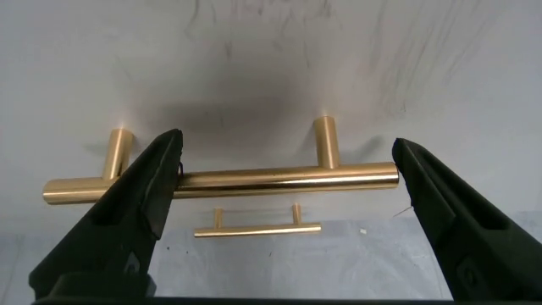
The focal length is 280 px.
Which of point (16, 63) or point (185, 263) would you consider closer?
point (16, 63)

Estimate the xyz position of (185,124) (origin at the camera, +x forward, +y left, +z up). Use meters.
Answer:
(0.138, 0.042, 0.014)

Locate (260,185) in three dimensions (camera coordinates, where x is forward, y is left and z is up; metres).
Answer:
(0.126, 0.004, -0.015)

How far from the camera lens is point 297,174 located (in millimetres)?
129

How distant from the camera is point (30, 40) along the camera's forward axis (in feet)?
0.31

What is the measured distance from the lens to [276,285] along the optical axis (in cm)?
49.3

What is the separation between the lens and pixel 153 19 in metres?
0.09

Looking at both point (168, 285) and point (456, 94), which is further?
point (168, 285)

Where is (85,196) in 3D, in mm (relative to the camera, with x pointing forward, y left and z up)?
(125, 83, -20)

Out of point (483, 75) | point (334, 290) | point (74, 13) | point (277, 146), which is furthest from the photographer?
point (334, 290)

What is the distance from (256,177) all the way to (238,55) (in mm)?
52

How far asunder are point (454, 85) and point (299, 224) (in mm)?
249

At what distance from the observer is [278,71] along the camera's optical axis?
0.365 feet

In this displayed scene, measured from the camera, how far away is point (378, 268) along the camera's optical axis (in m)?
0.50

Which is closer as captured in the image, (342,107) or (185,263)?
(342,107)

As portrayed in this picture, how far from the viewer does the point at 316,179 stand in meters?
0.13

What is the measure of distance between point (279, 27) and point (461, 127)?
0.12m

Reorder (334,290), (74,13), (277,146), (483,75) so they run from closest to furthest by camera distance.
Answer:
(74,13) → (483,75) → (277,146) → (334,290)

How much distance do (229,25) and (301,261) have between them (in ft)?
1.59

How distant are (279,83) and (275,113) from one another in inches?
0.79

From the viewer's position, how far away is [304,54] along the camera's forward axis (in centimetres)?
10.5

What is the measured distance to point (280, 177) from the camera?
0.417ft

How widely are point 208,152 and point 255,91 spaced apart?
0.06 m
